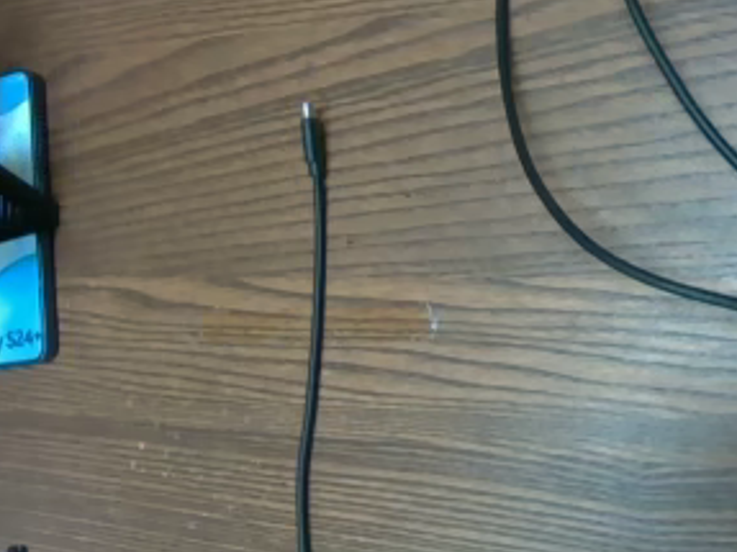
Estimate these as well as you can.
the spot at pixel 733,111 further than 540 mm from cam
No.
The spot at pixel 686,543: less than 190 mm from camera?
No.
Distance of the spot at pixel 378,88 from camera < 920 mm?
Yes.
